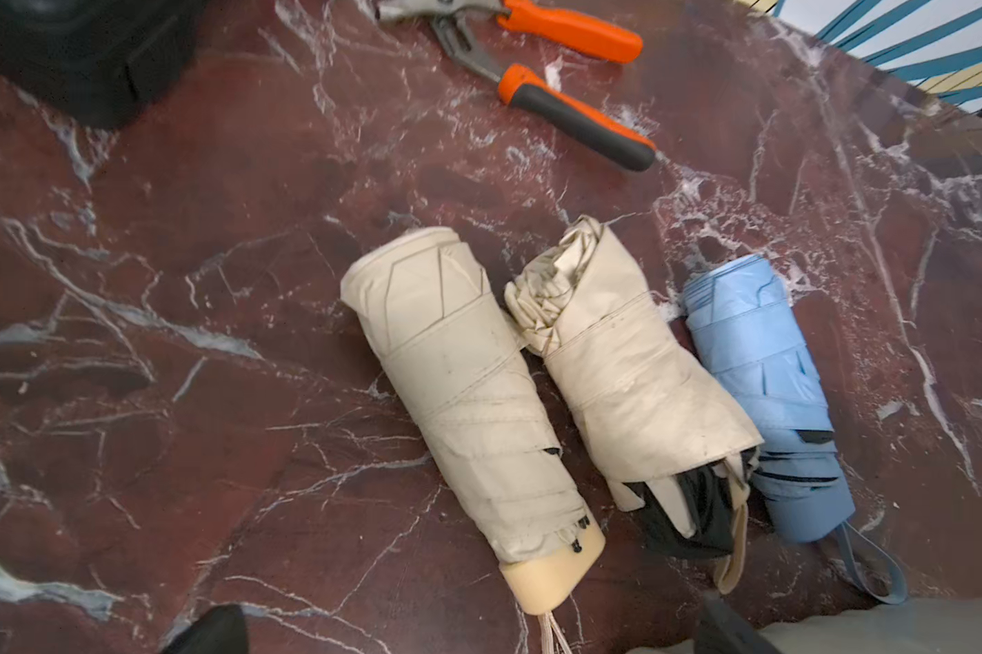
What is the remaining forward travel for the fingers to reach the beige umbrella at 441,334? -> ~114 millimeters
